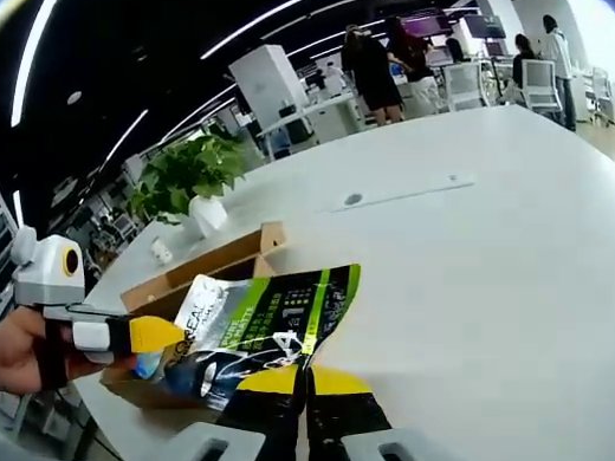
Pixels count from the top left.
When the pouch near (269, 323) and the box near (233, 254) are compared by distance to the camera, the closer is the pouch.
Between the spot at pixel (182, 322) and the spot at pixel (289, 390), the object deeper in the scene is the spot at pixel (182, 322).
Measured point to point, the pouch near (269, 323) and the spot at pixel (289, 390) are 0.079 m apart.
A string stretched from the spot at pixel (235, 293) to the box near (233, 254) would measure 0.291 m.
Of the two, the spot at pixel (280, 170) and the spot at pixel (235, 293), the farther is the spot at pixel (280, 170).
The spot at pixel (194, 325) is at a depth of 0.179 m.
